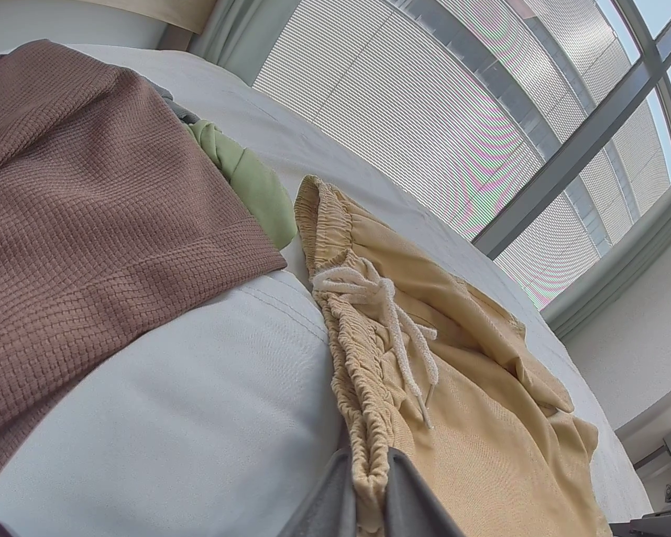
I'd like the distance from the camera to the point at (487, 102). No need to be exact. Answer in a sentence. The camera is 38 inches from the point at (487, 102).
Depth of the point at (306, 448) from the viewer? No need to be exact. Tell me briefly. Approximately 4 inches.
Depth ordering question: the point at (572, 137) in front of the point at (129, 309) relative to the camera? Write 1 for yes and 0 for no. 0
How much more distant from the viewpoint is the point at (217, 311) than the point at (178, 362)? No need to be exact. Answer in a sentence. Depth difference is 1 inch.
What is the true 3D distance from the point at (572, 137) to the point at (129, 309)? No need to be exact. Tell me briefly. Roughly 70 inches.
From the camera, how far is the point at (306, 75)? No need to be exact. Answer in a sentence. I'd estimate 38 inches.
